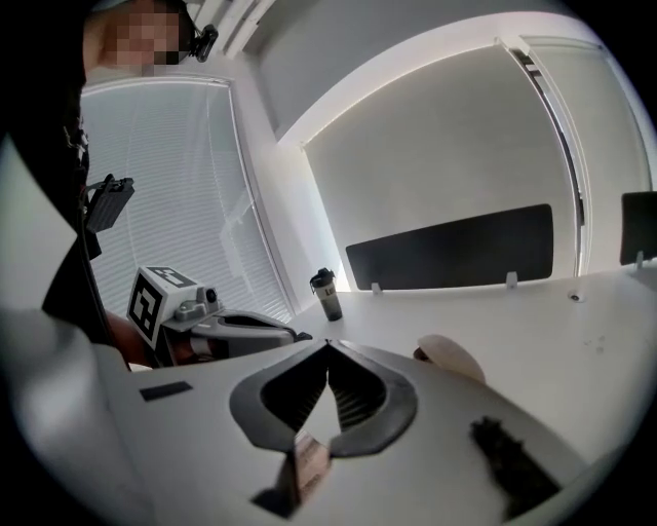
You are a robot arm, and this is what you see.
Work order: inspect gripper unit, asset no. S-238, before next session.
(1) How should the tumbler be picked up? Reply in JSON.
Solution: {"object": "tumbler", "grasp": "around the middle of the body", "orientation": "keep upright", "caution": "grip firmly and avoid tipping it, as it may hold liquid"}
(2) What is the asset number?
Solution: S-238
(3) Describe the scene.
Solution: A wide-angle view shows a dark two-fingered gripper over a white table, with a drink tumbler standing further back. On the left, a person in dark clothing is beside a grey handheld device with black-and-white markers. Behind are windows with closed blinds or shades and dark panels along the table's edge.
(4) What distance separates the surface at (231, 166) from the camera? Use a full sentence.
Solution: The surface at (231, 166) appears at a camera distance of 660 mm.
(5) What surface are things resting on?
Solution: They are on a smooth, white tabletop.
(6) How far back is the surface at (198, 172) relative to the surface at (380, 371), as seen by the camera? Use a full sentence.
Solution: Subtracting the depth of the surface at (380, 371) from that of the surface at (198, 172) gives 483 mm.
